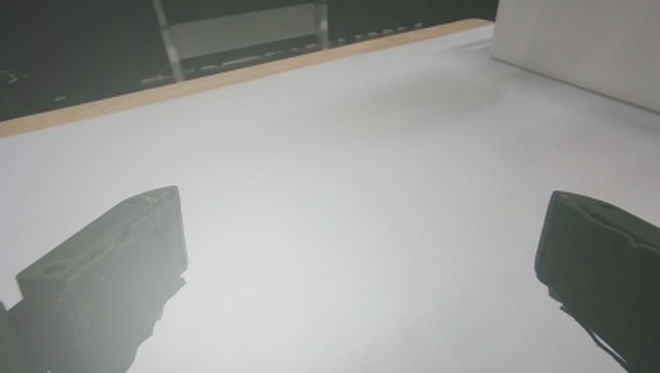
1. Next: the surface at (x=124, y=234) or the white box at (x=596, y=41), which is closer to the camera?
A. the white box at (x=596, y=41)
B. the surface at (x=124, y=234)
B
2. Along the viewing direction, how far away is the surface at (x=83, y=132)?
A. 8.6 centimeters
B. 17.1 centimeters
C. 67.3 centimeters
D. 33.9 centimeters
D
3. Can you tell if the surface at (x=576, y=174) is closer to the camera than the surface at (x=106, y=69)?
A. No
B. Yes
B
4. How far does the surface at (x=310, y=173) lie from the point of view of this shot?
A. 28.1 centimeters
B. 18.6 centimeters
A
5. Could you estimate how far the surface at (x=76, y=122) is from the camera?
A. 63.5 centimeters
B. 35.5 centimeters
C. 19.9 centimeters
B
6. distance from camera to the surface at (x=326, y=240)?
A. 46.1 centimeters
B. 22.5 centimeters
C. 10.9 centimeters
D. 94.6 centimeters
B
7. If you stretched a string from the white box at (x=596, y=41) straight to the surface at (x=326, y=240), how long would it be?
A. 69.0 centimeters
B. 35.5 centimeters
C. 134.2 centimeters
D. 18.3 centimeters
B
